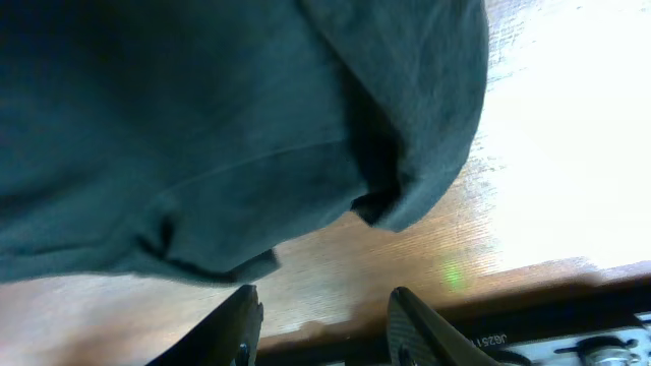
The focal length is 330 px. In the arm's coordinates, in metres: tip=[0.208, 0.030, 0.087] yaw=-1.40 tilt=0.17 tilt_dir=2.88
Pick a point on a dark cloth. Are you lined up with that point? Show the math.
Dark cloth: pixel (216, 121)
Spot straight below the gripper: (334, 171)
Offset right in the picture ~ -0.058 m
Offset up in the picture ~ 0.018 m
Picture right, in the arm's axes = (cos(yaw), sin(yaw)) = (cos(-1.40), sin(-1.40)) = (0.170, -0.985)
Picture up, in the arm's axes = (-sin(yaw), cos(yaw)) = (0.985, 0.170)
Move = offset right * picture right + offset up * picture up = -0.058 * (0.170, -0.985) + 0.018 * (0.985, 0.170) = (0.008, 0.060) m
Goal = tip + move = (0.208, 0.030) + (0.008, 0.060) = (0.216, 0.090) m
Length of the move = sqrt(0.008**2 + 0.060**2) = 0.061 m
Lined up (within 0.02 m)? 0.061 >= 0.02, so no
